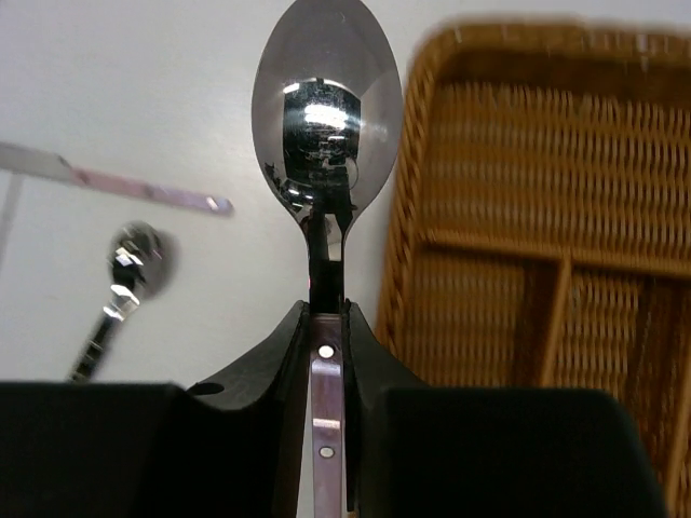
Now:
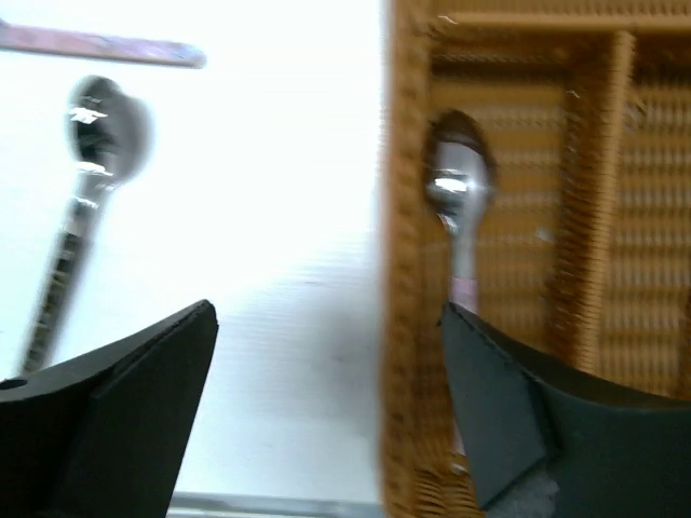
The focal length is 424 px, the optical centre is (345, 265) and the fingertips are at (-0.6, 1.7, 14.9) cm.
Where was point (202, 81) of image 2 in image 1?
[226, 228]
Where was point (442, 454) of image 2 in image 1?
out of view
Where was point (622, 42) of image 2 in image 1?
[563, 266]
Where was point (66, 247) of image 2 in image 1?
[89, 353]
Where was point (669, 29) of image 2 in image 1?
[597, 262]
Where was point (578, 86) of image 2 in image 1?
[534, 277]
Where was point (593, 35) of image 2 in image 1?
[542, 258]
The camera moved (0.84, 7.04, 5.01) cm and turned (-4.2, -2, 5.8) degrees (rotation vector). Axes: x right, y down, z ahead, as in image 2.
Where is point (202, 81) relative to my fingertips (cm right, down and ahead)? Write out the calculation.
In image 1: (226, 228)
Lens distortion: small
Without the rotation = (226, 228) rotated by (4.2, 2, -5.8) degrees = (236, 208)
Disparity in y = 208 - 81 = 127 px
Pixels from centre = 208 - 265 = -57 px
Depth = (focal length × move down - pixels from centre × move ahead) / disparity = (424 × 7.04 - (-57) × 5.01) / 127 = (2984.96 - (-285.57)) / 127 = 3270.53 / 127 = 25.8 cm
Right of the camera ≈ -8.8 cm
Down from the camera ≈ -11.3 cm
From the fingertips = (right, down, depth) - fingertips = (-8.8, -11.3, 25.8) - (-0.6, 1.7, 14.9) = (-8.2, -13.0, 10.9) cm
Between the fingers? no
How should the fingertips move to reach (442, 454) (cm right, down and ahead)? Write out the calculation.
In image 1: out of view, so can't triangulate
Depth ≈ 27.6 cm
Right of the camera = (x - centre x) × depth / focal length = (442 - 345) × 27.6 / 424 = 6.3 cm
Down from the camera = (y - centre y) × depth / focal length = (454 - 265) × 27.6 / 424 = 12.3 cm
From the fingertips = (right, down, depth) - fingertips = (6.3, 12.3, 27.6) - (-0.6, 1.7, 14.9) = (6.9, 10.6, 12.7) cm
Between the fingers? no
